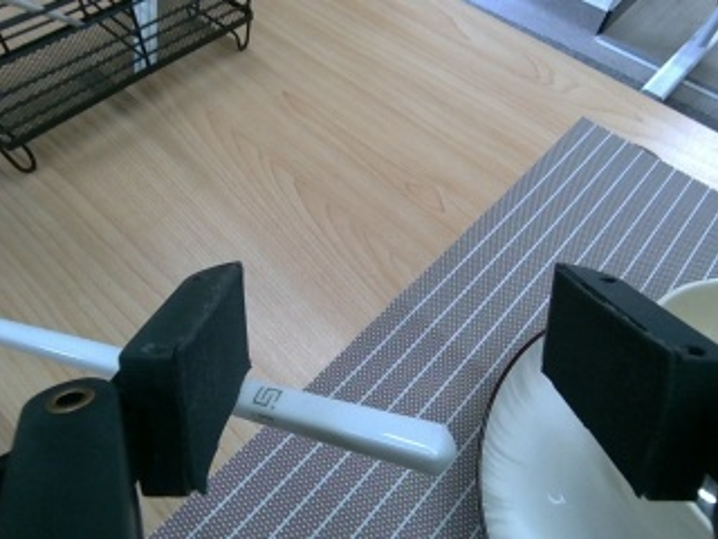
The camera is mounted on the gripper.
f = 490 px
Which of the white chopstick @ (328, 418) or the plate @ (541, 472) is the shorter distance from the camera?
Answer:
The white chopstick is closest.
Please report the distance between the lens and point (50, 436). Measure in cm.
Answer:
I'd say 5.7 centimetres.
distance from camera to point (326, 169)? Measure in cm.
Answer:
Close to 32.6 centimetres.
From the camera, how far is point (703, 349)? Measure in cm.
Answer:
The depth is 6.7 centimetres.
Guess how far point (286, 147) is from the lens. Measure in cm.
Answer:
Estimated at 33.5 centimetres.
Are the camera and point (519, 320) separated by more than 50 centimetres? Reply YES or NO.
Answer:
NO
